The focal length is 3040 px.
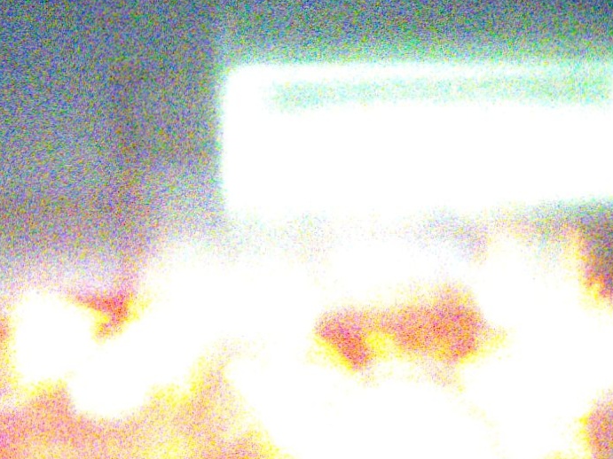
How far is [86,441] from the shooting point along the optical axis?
1296 inches

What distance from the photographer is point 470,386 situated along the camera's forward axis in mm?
15012

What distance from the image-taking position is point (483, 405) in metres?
15.0

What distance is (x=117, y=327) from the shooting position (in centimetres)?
3292

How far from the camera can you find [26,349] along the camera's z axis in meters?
32.9

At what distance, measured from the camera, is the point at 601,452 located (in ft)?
49.3

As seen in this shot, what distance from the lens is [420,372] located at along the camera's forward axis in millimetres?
14951

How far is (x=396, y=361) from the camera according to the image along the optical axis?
593 inches
